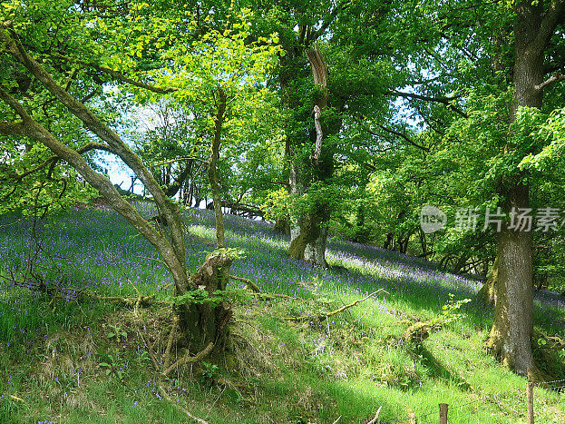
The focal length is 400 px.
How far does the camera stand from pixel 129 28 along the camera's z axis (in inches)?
327

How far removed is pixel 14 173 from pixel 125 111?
36.1 ft

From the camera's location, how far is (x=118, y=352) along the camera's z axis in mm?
5723

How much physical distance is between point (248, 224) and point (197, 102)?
14.8 meters

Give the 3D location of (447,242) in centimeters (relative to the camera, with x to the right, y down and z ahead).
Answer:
(412, 78, 1037)

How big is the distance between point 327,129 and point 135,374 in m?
9.50

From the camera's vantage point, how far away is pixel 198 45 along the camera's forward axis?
667 centimetres

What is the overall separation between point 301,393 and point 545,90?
1018 cm

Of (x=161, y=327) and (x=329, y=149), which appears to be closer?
(x=161, y=327)

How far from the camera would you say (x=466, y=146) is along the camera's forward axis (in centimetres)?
1082

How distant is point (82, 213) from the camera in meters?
14.7

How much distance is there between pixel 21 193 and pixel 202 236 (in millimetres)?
7487

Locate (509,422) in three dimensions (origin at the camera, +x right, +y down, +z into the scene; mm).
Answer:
(4028, 3755, 7379)

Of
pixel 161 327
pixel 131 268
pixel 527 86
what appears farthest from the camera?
pixel 527 86

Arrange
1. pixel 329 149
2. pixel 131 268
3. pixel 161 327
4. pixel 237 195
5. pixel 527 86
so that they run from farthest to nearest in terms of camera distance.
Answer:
pixel 237 195 > pixel 329 149 > pixel 527 86 > pixel 131 268 > pixel 161 327

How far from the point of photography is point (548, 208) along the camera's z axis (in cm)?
1150

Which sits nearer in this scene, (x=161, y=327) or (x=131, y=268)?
(x=161, y=327)

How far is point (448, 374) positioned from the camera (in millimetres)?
8722

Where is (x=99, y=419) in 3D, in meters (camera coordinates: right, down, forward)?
(-2.17, 2.46, 4.60)

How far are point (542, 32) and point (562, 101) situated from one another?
2.29 metres

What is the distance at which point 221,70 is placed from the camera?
612 centimetres

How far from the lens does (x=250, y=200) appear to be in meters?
14.7

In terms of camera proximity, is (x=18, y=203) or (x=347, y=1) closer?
(x=18, y=203)
